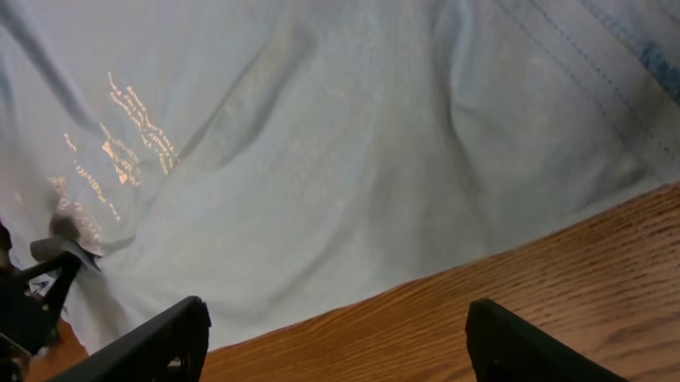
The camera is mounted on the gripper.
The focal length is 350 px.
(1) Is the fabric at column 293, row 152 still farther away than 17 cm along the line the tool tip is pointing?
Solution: No
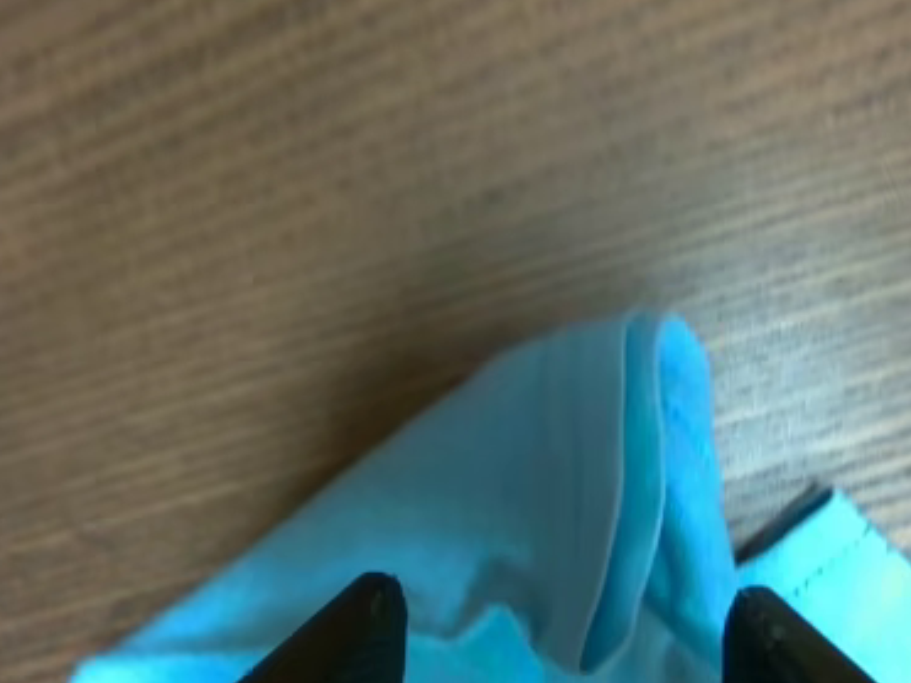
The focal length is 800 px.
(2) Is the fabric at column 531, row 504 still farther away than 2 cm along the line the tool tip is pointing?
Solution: Yes
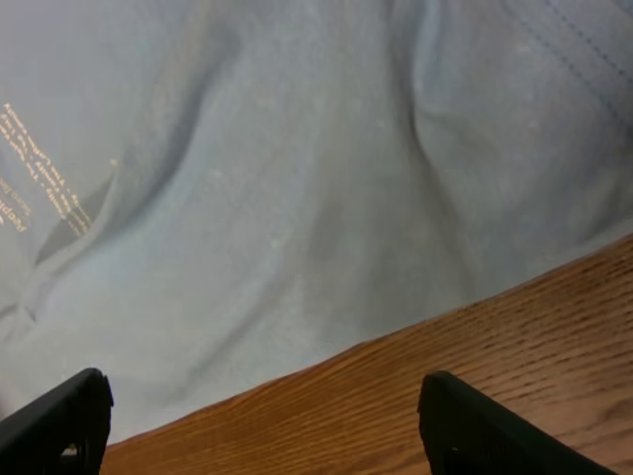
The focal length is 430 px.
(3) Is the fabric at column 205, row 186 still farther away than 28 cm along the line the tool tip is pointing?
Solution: No
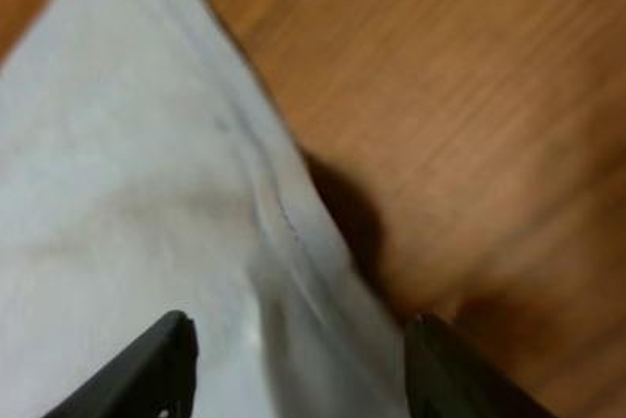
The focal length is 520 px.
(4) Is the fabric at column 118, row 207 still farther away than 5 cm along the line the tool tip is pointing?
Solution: Yes
